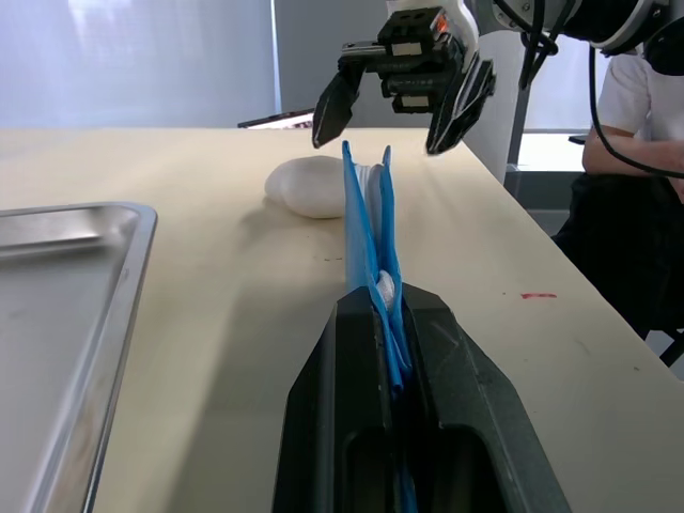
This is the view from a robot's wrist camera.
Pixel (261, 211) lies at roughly 0.35 m from the camera.
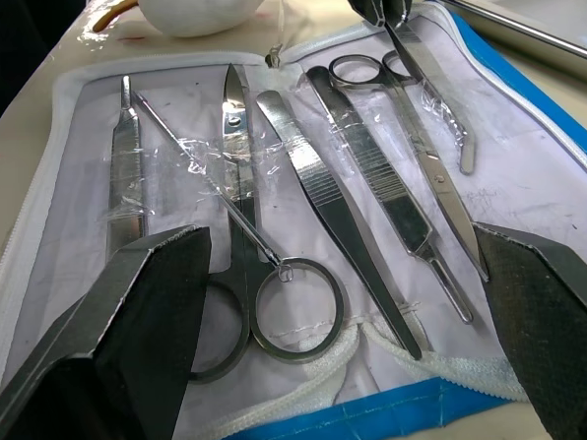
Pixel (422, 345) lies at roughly 0.09 m from the camera.
